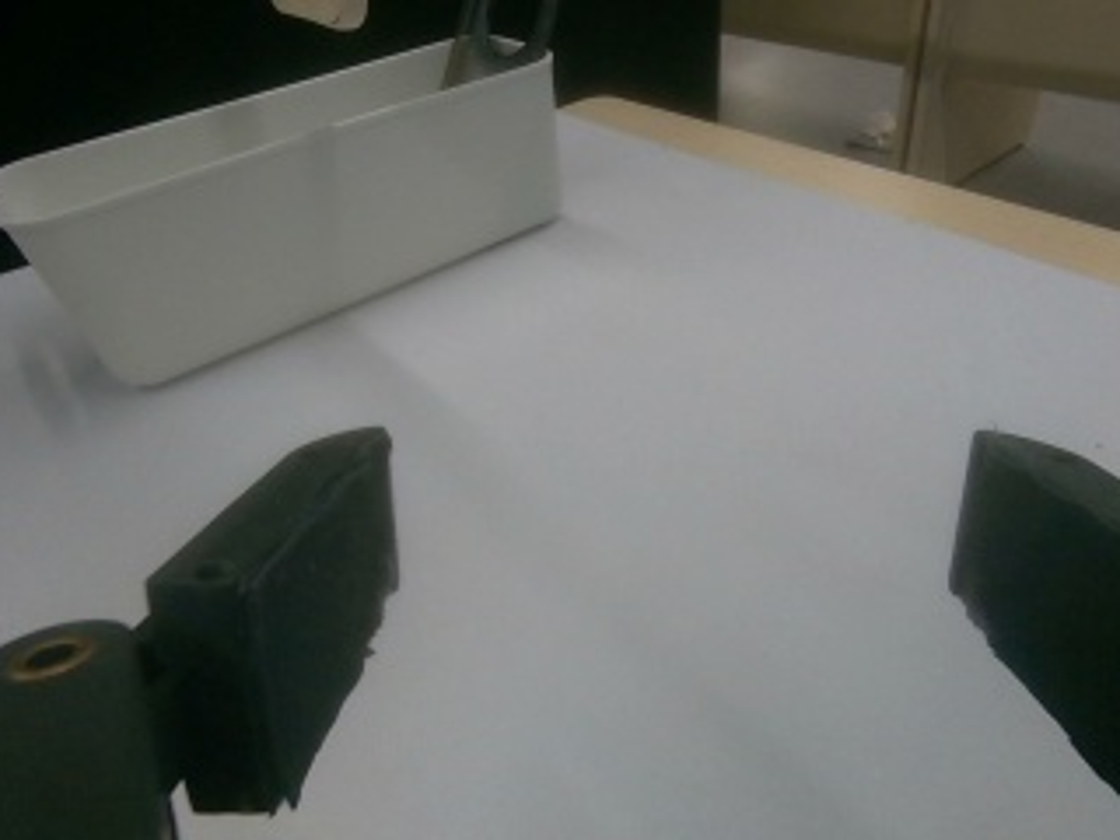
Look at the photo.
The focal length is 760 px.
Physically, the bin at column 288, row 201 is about 25.9 cm in length.
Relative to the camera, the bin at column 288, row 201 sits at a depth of 36.2 cm.
